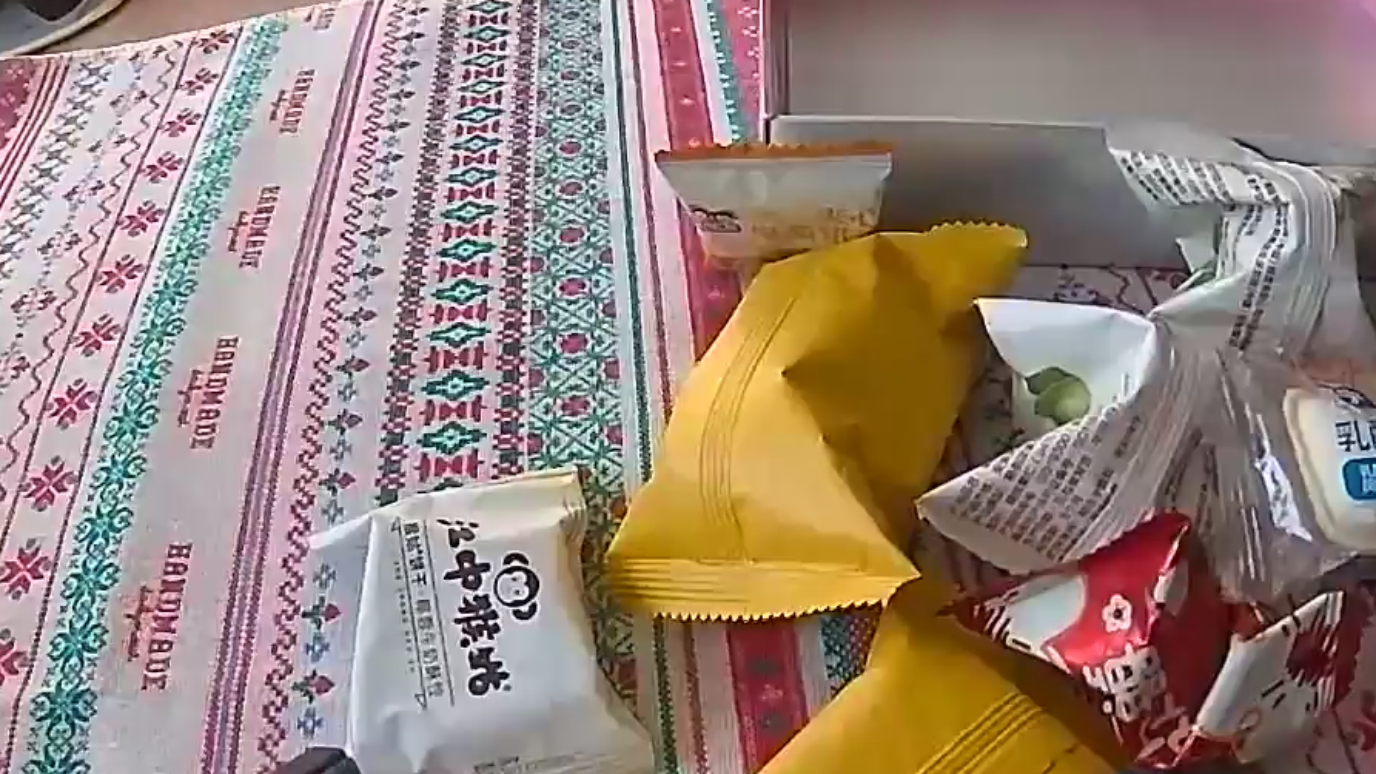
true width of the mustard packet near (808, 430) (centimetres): 5.3
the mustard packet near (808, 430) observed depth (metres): 0.211
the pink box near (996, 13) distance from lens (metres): 0.385
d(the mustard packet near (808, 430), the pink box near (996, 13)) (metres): 0.253
